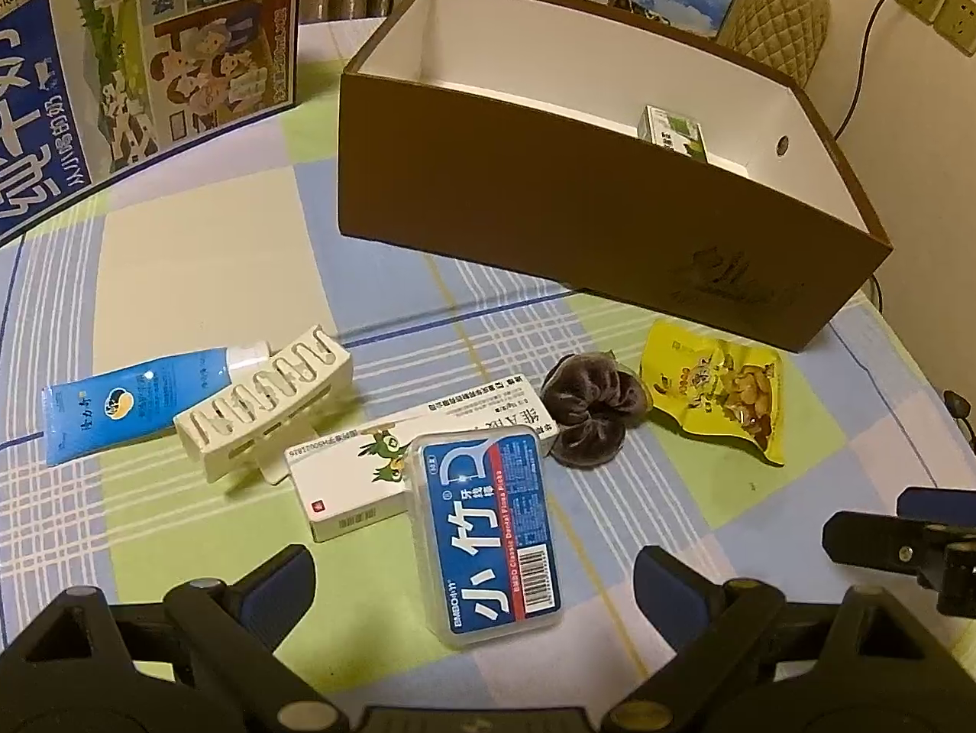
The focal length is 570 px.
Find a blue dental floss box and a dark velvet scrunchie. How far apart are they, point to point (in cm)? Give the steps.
Blue dental floss box: pixel (493, 533), depth ≈ 22.4 cm
Dark velvet scrunchie: pixel (593, 407), depth ≈ 29.1 cm
Difference across the image ≈ 7.4 cm
Depth difference = 29.1 - 22.4 = 6.7 cm
Distance = √(difference across the image² + depth difference²) = √(7.4² + 6.7²) = 10.0 cm
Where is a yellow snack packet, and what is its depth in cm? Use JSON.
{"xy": [722, 387], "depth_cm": 32.3}
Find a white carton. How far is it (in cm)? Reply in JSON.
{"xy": [367, 477], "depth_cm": 24.8}
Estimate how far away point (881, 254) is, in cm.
28.3
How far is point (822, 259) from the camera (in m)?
0.299
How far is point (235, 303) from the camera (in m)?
0.314
